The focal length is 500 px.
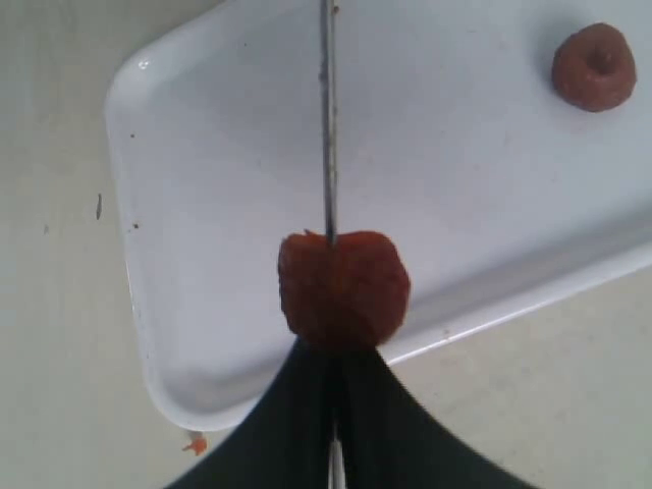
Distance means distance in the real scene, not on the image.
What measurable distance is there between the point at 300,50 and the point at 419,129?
0.076 m

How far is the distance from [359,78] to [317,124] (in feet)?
0.091

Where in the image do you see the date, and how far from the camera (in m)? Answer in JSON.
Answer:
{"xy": [593, 66], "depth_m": 0.173}

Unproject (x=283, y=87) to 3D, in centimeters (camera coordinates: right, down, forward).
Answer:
(-1.9, -6.5, 23.8)

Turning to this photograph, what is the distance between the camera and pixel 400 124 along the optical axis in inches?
8.30

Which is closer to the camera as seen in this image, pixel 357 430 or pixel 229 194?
pixel 357 430

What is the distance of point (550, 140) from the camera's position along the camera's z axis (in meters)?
0.188

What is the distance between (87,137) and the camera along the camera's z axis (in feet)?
0.896

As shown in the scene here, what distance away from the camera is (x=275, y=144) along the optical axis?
0.229 m

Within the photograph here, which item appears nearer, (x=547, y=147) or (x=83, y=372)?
(x=547, y=147)

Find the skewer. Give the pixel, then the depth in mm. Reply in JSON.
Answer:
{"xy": [328, 122], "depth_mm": 220}

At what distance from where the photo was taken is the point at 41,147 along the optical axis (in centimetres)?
28.2

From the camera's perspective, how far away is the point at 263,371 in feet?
0.637

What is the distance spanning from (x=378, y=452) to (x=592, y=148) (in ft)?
0.512

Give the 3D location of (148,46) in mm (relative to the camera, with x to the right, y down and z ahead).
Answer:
(-94, -95, 270)

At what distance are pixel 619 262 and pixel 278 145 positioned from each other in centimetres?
14.2

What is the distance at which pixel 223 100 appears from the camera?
0.248 metres

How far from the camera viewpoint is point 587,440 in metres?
0.155

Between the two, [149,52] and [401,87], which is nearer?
[401,87]
